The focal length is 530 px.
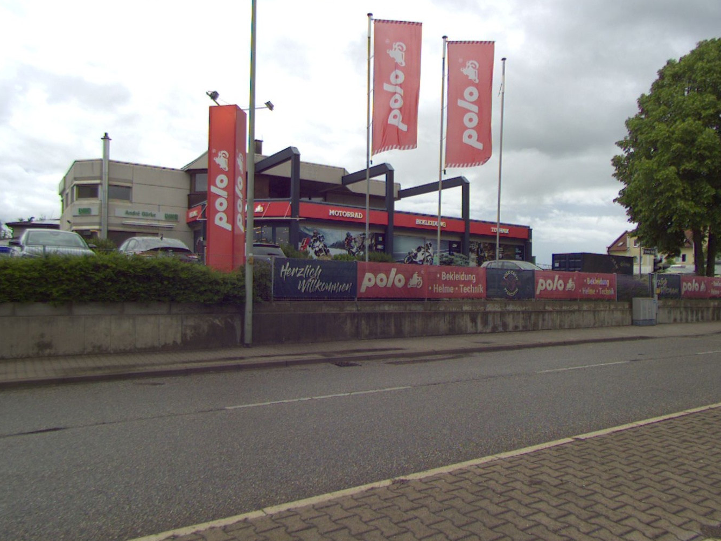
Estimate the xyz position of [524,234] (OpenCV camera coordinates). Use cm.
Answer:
(1321, -279, 4400)

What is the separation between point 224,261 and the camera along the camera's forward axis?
42.8ft

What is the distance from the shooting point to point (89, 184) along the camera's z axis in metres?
37.5

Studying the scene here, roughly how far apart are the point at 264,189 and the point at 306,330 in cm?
2526

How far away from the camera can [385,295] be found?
15614mm

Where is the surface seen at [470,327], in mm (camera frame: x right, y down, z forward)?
(3443, 1718, 16875)

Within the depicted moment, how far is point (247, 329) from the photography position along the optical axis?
40.0ft

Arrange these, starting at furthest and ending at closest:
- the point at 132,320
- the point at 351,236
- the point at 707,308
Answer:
the point at 351,236, the point at 707,308, the point at 132,320

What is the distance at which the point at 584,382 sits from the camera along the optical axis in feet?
27.2

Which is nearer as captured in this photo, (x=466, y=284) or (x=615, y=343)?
(x=615, y=343)

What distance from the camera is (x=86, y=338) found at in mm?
10443

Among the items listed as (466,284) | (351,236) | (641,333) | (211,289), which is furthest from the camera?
(351,236)

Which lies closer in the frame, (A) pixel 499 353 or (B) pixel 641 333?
(A) pixel 499 353

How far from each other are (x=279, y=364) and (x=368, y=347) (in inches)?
98.9

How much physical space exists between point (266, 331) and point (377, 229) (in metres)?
23.6

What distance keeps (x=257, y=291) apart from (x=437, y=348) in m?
4.59

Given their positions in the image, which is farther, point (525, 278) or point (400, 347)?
point (525, 278)

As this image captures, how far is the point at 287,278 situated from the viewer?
13.3 metres

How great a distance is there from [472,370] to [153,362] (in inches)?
261

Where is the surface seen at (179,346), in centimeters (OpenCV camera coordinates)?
(-397, 159, 1135)

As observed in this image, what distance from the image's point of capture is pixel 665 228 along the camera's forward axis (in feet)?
135

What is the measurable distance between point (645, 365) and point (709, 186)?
30071 millimetres

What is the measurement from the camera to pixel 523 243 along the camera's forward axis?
4408 centimetres
